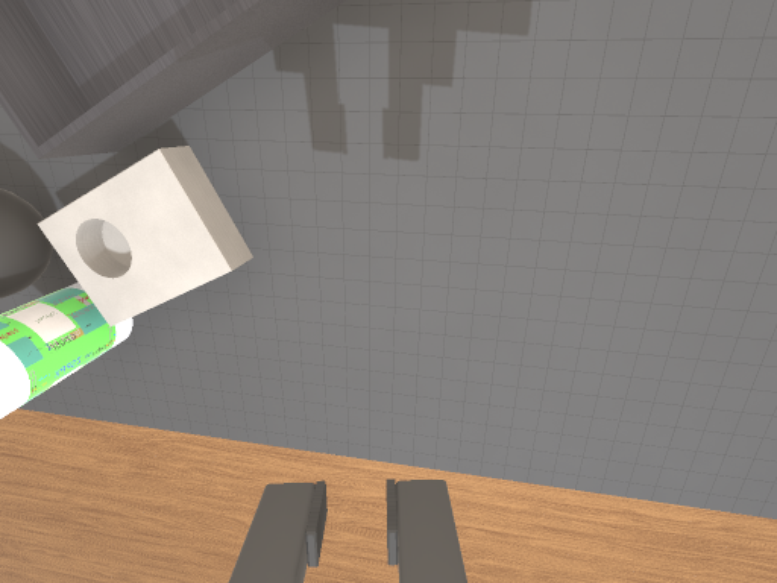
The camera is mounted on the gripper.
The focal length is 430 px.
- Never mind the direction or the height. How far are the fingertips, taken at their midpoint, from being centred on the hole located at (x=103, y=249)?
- about 17.7 centimeters
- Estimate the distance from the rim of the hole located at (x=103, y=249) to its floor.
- about 1.9 centimeters
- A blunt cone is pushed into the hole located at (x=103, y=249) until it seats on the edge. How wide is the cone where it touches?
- about 3.5 centimeters
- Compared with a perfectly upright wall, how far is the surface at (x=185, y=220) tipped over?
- about 90°
